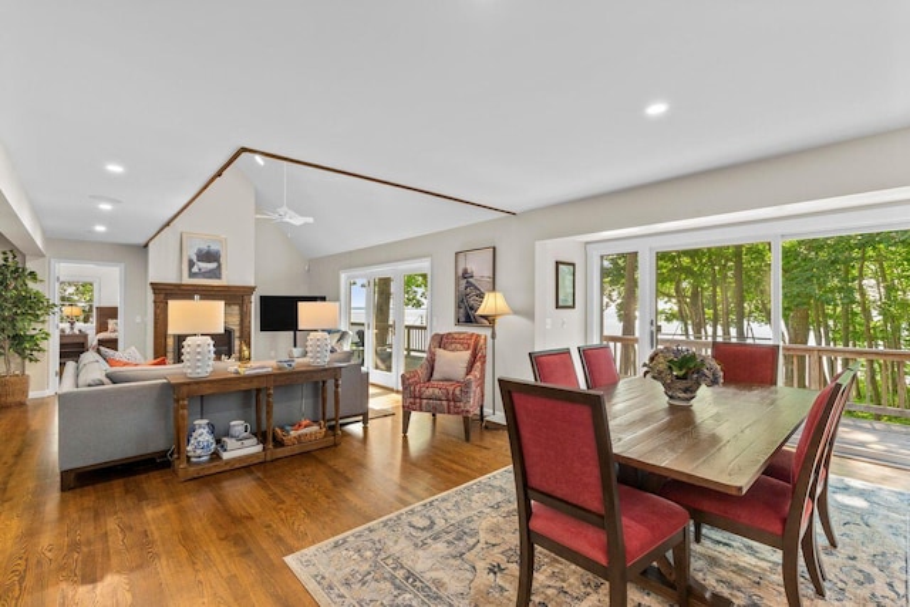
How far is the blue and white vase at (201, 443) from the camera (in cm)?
321.7
